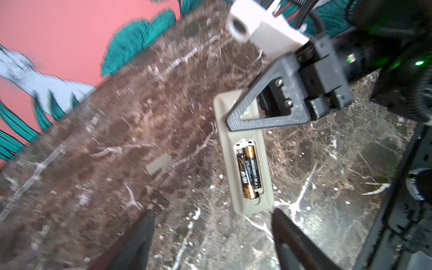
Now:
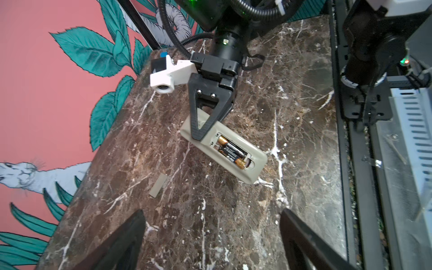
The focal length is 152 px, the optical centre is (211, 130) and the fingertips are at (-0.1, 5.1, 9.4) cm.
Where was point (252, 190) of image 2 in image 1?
[252, 232]
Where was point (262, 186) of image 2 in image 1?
[264, 235]
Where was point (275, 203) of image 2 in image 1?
[269, 261]
